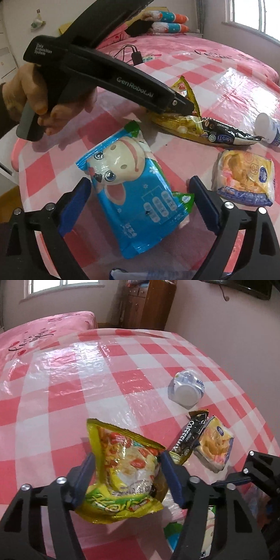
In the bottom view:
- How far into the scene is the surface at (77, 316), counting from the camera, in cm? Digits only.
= 75
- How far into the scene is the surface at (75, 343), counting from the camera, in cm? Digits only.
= 26
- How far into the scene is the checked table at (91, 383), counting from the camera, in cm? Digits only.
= 19
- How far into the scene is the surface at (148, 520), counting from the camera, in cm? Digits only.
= 10
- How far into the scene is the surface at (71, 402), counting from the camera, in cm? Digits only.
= 16
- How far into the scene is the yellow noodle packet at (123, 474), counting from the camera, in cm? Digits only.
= 10
